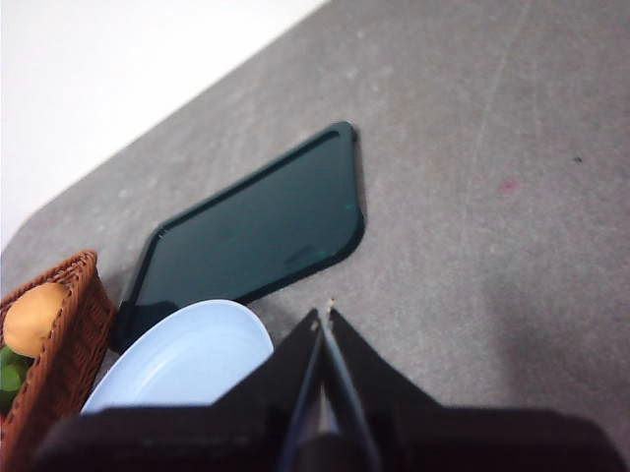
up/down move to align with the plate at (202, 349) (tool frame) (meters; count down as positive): 0.121
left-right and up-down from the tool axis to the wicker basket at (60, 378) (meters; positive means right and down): [-0.209, 0.163]
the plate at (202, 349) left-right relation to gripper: left
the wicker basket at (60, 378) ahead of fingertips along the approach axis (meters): 0.185
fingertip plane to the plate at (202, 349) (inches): 6.5
